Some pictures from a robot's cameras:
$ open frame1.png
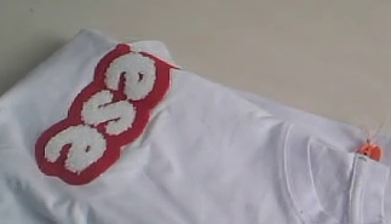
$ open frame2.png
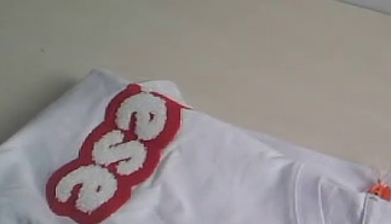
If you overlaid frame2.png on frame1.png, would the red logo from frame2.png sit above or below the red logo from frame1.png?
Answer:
below
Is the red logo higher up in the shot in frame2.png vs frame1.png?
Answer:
no
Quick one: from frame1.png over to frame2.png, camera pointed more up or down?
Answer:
up
